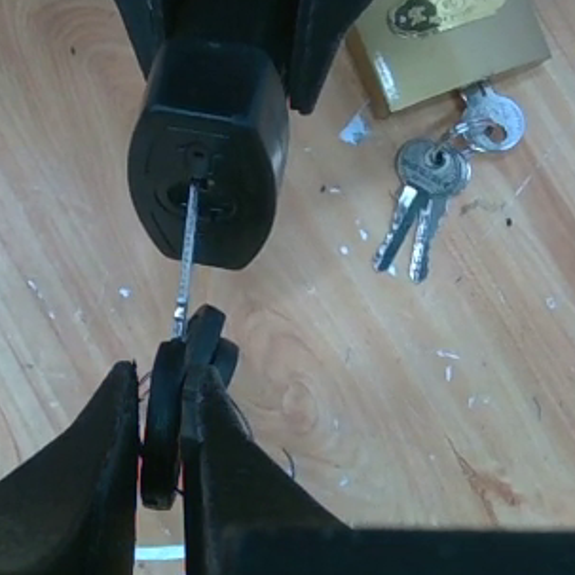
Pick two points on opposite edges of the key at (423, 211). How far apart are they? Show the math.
Physical span: about 3.9 cm
Opposite edges: (411, 266), (439, 141)
Apparent span = sqrt((439 - 411)^2 + (266 - 141)^2) = 128 px
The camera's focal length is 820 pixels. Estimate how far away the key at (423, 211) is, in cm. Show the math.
Depth = focal length * physical span / apparent span = 820 * 3.9 / 128 = 25.0 cm
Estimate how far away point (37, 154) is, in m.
0.236
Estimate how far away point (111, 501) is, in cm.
8.6
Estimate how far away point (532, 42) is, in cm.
24.3
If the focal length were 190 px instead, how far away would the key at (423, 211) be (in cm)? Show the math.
Depth = focal length * physical span / apparent span = 190 * 3.9 / 128 = 5.8 cm
